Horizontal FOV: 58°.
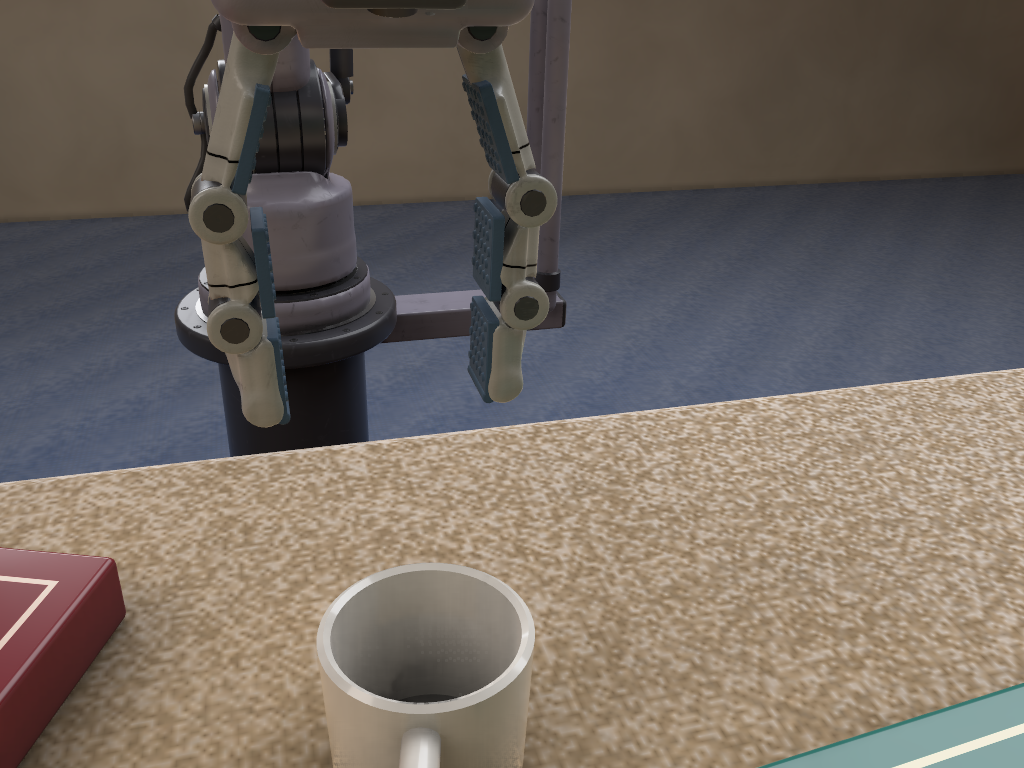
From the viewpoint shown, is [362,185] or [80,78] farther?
[362,185]

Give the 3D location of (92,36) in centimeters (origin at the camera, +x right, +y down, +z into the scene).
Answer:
(-163.4, -135.4, 357.4)

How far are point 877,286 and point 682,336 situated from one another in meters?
0.952

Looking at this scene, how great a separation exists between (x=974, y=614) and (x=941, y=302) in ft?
10.489

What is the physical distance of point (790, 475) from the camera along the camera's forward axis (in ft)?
1.566

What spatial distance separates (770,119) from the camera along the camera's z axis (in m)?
4.506

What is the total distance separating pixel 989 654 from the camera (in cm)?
36.3

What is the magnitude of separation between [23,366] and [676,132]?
3.050m

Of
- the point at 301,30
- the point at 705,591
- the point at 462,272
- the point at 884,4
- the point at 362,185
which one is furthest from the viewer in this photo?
the point at 884,4

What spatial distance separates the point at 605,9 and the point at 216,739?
417.3 cm

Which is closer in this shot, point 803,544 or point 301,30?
point 301,30

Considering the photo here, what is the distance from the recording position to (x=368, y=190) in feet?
13.552

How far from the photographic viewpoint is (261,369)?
260 millimetres

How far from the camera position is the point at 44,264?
3359mm

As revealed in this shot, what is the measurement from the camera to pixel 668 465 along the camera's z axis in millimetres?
483

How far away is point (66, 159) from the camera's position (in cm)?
374.3

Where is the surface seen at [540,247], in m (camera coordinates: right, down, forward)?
(0.024, -0.114, 0.765)

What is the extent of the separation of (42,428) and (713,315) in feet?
6.725

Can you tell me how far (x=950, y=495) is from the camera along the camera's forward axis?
1.524 feet

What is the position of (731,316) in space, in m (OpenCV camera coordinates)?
(0.740, -0.228, 3.093)

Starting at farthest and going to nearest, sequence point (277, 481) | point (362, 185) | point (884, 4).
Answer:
point (884, 4)
point (362, 185)
point (277, 481)

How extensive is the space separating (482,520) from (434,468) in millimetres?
52
